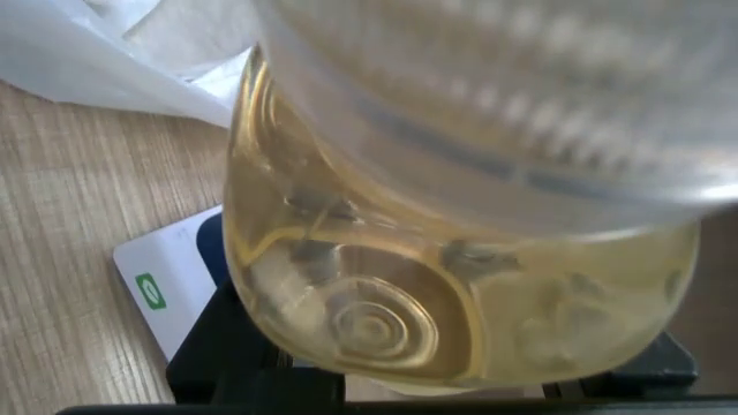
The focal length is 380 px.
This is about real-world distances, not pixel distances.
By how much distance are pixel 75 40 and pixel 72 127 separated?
6.0 cm

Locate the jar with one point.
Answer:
(461, 231)

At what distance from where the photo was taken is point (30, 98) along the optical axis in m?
0.171

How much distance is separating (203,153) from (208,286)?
0.333 feet

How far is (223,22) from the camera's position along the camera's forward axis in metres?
0.254

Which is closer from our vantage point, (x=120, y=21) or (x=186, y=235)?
(x=186, y=235)

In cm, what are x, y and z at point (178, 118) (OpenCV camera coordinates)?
(-11.0, -5.2, 22.0)

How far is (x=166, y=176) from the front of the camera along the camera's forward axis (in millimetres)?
209

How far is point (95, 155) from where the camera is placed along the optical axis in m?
0.186

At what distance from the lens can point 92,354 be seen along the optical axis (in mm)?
168

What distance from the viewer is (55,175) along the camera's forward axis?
17.2 cm

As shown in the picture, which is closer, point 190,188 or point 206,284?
point 206,284

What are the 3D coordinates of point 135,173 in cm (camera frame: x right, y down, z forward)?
(-12.2, -1.8, 19.8)

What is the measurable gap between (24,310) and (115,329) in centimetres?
3.5

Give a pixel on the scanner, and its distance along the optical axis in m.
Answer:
(173, 288), 0.158 m

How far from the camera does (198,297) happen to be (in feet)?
0.513

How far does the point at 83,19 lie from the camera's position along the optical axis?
0.131m

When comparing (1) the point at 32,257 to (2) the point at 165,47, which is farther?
(2) the point at 165,47

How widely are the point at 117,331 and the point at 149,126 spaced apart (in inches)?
4.25
